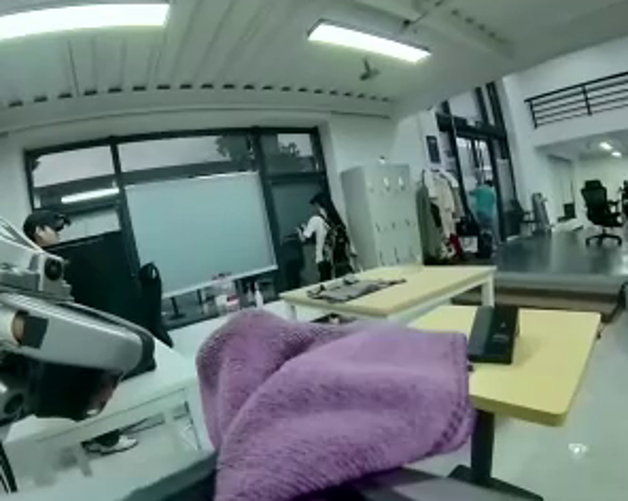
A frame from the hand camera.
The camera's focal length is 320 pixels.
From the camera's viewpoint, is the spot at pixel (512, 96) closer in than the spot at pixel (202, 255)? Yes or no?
No.
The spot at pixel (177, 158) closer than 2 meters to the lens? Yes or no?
No.
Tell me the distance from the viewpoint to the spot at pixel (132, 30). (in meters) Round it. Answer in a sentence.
Its depth is about 1.9 meters.
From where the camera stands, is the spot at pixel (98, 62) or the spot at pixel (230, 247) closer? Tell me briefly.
The spot at pixel (98, 62), by the look of it.
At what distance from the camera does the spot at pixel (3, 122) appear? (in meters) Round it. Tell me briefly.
Looks like 2.1 meters.
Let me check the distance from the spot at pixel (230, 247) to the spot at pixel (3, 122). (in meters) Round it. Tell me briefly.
Around 2.6 meters.
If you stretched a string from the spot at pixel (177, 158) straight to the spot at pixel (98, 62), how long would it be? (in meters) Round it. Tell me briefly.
Approximately 1.3 meters.
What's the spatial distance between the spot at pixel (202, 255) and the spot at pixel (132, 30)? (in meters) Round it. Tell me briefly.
About 2.2 meters apart.
